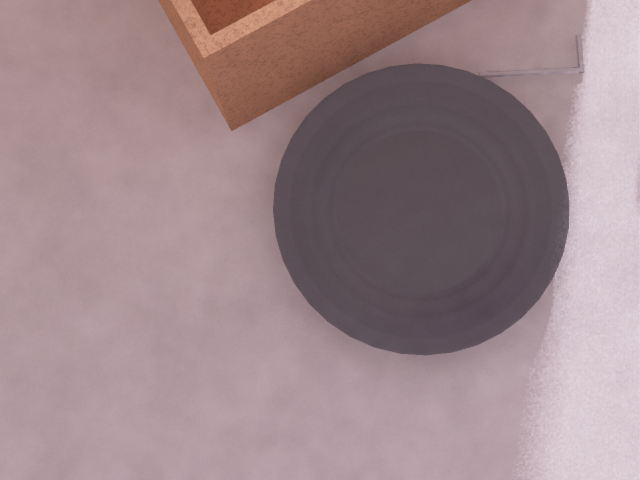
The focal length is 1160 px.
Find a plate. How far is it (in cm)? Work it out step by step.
Pixel: (421, 209)
Opposite edges: (317, 105), (525, 313)
Size in the image = sqrt((525 - 317)**2 + (313 - 105)**2) = 294 px
Real size ~ 19.9 cm
Distance from the camera = focal length * real size / size in the image = 1160 * 19.9 / 294 = 78.5 cm
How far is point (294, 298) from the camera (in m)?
0.798
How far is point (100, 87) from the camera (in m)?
0.822
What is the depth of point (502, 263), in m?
0.791
